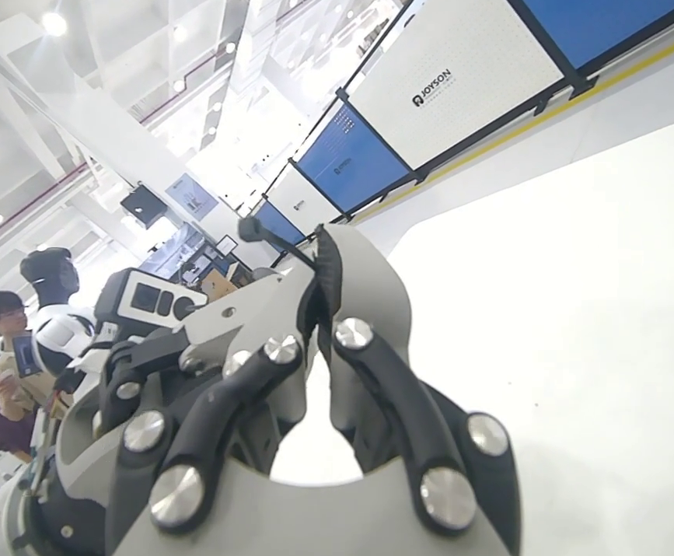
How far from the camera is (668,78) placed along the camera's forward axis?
1.472 m

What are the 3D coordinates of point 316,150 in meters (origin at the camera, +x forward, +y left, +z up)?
(3.529, 0.187, 1.330)

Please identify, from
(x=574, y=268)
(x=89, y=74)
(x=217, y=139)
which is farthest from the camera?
(x=217, y=139)

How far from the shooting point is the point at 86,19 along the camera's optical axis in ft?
14.963

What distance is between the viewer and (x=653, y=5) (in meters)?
1.612

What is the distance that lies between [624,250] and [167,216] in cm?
522.2

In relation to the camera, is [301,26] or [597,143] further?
[301,26]

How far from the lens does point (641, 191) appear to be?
305mm

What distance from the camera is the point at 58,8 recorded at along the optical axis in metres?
4.025

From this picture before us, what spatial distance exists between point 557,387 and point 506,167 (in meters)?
2.090

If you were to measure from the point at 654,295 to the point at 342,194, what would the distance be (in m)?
3.730

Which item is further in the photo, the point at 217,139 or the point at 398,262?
the point at 217,139

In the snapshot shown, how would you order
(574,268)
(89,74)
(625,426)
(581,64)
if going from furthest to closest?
(89,74), (581,64), (574,268), (625,426)

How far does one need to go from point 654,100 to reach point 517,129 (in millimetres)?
853

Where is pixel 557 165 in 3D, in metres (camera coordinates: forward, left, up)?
(1.660, -1.055, 0.544)

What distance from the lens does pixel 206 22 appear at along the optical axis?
19.561ft

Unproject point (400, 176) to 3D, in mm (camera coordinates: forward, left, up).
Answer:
(3214, -613, 953)

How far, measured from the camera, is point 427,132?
2715 mm

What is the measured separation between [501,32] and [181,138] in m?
5.974

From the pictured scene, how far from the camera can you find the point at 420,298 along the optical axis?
1.527 ft

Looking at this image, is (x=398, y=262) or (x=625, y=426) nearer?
(x=625, y=426)

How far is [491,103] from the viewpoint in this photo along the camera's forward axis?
2.313m

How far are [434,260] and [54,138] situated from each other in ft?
23.566
